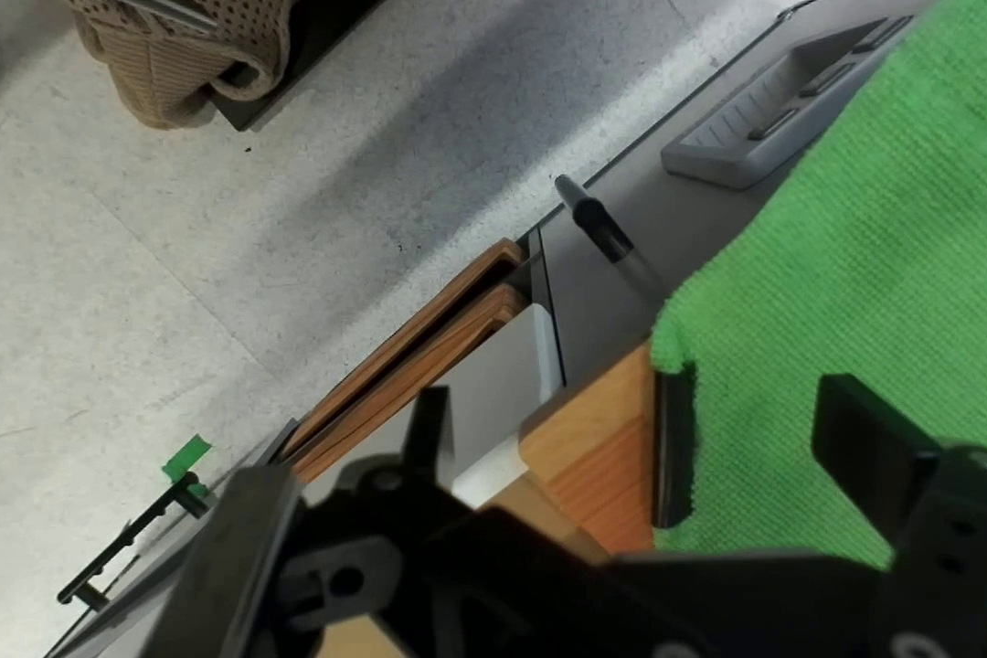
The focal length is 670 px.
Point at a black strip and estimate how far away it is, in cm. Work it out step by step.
Position in the image: (673, 448)
Opposite edges: (674, 527), (676, 374)
Apparent size = sqrt((676 - 674)^2 + (527 - 374)^2) = 153 px
Actual size: about 4.7 cm
Depth = focal length * actual size / apparent size = 670 * 4.7 / 153 = 20.6 cm
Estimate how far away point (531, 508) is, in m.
0.222
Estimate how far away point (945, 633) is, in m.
0.071
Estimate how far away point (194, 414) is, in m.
0.844
